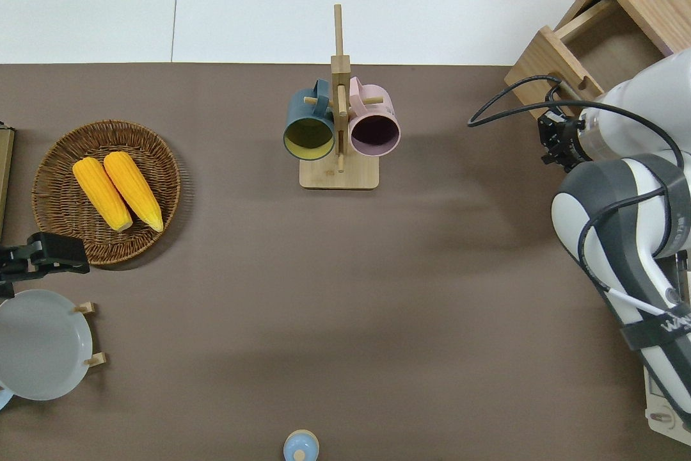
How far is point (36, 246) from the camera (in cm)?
42.6
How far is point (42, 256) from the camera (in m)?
0.423
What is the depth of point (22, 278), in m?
0.446
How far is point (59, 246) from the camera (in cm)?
44.8
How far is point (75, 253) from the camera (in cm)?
47.2
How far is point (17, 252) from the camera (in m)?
0.427
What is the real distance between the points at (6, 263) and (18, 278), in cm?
3.2
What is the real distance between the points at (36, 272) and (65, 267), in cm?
2.7
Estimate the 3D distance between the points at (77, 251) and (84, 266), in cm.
4.4
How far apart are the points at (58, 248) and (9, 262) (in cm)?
4.2
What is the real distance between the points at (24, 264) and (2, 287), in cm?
11.6
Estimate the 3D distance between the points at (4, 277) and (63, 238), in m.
0.061
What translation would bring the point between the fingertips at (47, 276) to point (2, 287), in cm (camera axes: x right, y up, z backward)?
-4.1, -1.0, 1.5
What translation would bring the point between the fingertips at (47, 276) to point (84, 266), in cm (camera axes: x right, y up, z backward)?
5.1, 1.3, 1.2
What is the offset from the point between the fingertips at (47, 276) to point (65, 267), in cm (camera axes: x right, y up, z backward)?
5.3, 1.5, 4.8
